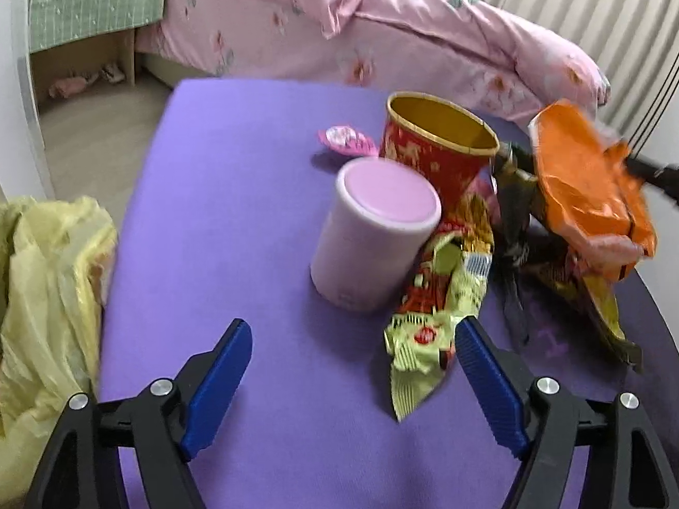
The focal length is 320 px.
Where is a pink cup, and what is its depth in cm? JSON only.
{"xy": [385, 213], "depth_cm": 12.9}
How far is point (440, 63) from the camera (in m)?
0.536
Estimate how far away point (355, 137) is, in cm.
26.0
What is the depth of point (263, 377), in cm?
13.3
